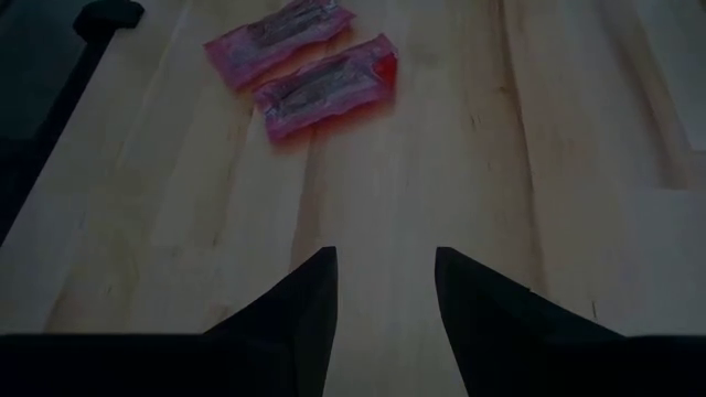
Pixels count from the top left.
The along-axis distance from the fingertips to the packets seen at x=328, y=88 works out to 16.7 cm.
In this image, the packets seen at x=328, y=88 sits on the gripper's left.
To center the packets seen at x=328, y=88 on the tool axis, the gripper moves 3.0 cm to the left and 4.1 cm up.
